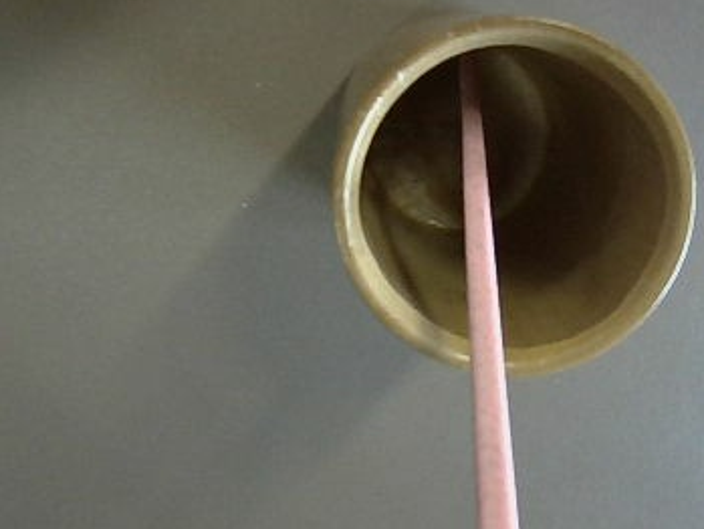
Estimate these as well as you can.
**Question:** Would you say the point at (249, 410) lies more than 20 centimeters from where the camera is? True or false?
**Answer:** True.

**Question:** From the camera, how far is the chopstick at (485, 392) (cm)?
**Answer:** 17.1 centimeters.

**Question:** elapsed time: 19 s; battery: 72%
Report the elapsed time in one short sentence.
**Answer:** The elapsed time is 19 s.

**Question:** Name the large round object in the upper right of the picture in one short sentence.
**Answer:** It is a brownish cup.

**Question:** What is the distance between the camera and the point at (406, 166) (cm)?
**Answer:** 31.4 centimeters.

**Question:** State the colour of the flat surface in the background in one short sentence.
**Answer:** The surface is grey.

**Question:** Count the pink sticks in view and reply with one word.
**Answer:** One

